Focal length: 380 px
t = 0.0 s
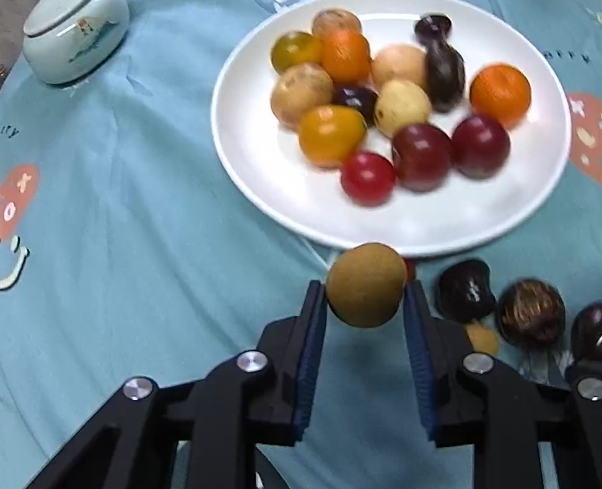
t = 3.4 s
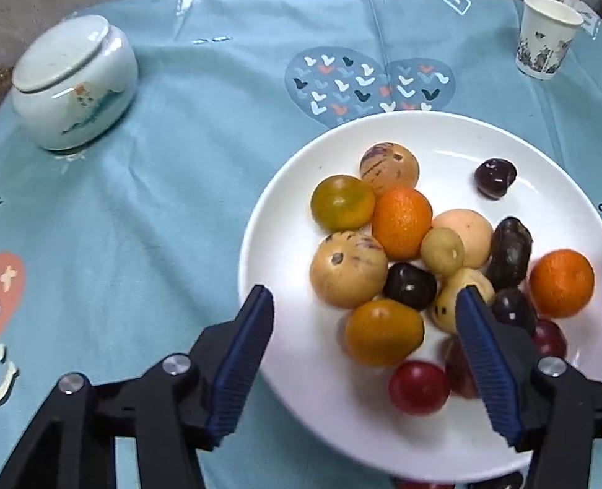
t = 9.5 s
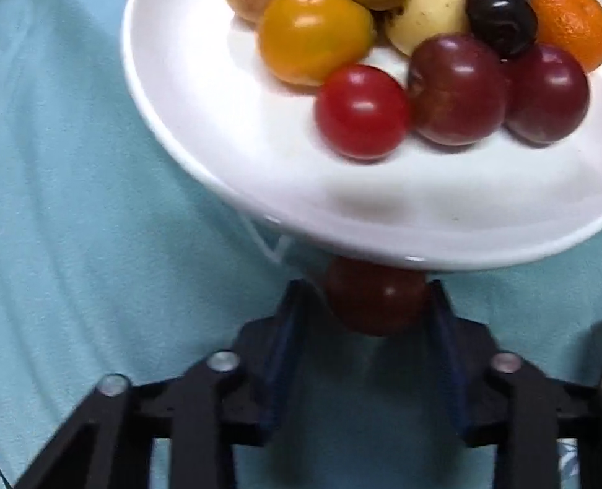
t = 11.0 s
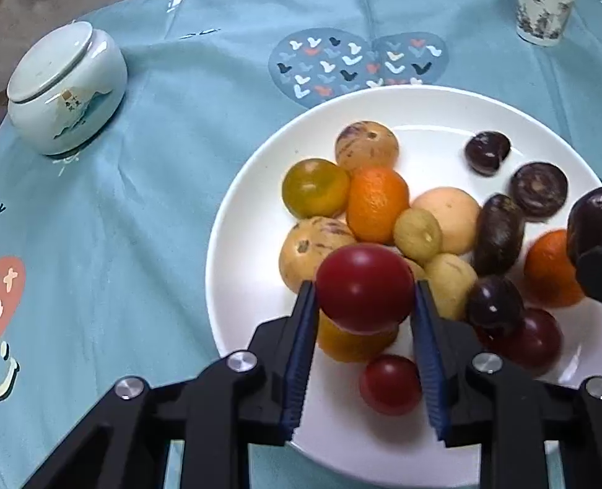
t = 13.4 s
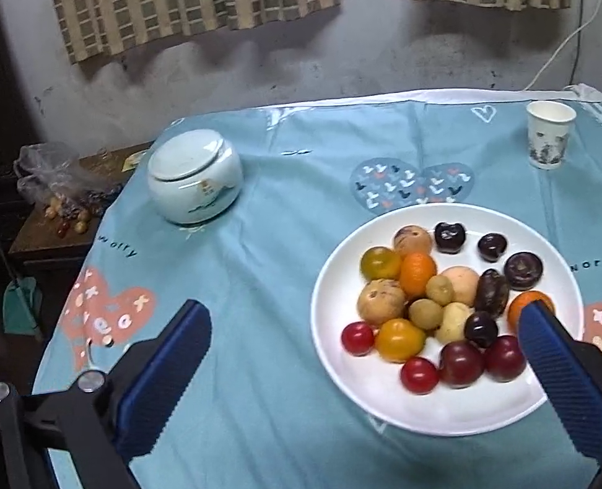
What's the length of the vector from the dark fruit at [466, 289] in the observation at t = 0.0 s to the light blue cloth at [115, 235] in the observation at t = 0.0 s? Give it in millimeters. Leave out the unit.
233
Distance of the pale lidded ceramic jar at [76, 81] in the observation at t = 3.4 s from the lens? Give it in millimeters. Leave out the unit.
258
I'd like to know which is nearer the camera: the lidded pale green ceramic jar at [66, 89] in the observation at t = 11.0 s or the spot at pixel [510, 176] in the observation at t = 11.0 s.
spot at pixel [510, 176] in the observation at t = 11.0 s
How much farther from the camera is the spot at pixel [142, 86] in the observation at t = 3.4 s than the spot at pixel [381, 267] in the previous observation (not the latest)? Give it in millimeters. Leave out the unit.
231
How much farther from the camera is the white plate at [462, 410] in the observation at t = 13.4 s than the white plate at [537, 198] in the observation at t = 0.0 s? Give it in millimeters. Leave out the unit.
91
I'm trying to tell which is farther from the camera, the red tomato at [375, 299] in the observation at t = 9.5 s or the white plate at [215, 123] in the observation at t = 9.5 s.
white plate
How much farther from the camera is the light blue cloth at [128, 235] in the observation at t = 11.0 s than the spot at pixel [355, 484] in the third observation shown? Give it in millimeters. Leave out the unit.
152
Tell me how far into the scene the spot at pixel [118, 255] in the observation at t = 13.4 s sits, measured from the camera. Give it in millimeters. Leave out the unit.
471
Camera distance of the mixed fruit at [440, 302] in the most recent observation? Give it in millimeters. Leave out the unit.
312
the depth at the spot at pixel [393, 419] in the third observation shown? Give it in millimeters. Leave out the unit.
118
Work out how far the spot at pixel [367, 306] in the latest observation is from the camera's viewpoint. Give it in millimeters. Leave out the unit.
334
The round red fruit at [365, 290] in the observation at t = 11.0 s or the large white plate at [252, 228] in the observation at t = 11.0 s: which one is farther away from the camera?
large white plate
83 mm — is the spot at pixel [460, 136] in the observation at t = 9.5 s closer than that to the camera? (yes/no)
No
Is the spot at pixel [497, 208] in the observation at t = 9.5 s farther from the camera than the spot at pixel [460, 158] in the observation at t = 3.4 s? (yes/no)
No
